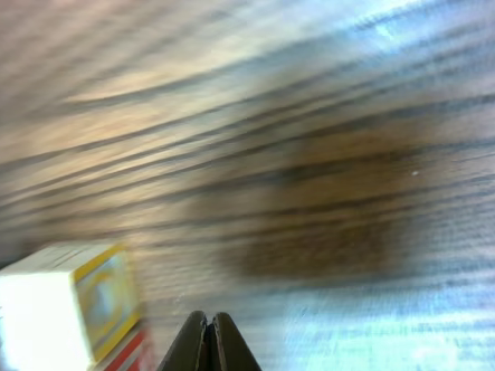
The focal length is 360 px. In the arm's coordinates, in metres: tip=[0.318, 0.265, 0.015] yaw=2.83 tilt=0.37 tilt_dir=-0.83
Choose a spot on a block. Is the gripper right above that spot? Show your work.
Block: at (58, 300)
Going straight down, the gripper lands at: (228, 296)
Error right in the picture ~ -0.041 m
Error up in the picture ~ 0.006 m
Picture right, in the arm's axes = (cos(yaw), sin(yaw)) = (cos(2.83), sin(2.83)) = (-0.952, 0.307)
Picture up, in the arm's axes = (-sin(yaw), cos(yaw)) = (-0.307, -0.952)
Move = error right * picture right + error up * picture up = -0.041 * (-0.952, 0.307) + 0.006 * (-0.307, -0.952) = (0.037, -0.018) m
Goal = tip + move = (0.318, 0.265) + (0.037, -0.018) = (0.355, 0.247) m
Distance to move = sqrt(0.037**2 + (-0.018)**2) = 0.041 m
Lined up (within 0.02 m)? 0.041 >= 0.02, so no
